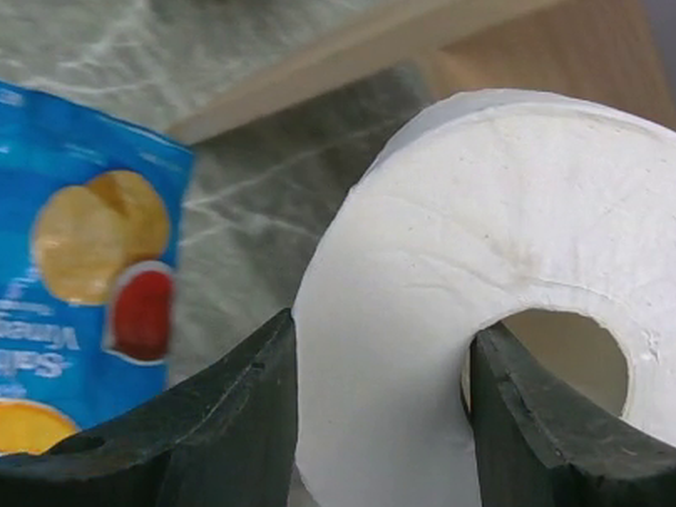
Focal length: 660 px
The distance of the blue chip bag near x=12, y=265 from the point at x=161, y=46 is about 17 centimeters.
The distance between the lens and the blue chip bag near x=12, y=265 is 32 centimeters.
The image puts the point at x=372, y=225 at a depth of 13 centimeters.
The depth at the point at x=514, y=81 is 28 centimeters.
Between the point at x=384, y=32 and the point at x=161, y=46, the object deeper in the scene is the point at x=161, y=46.
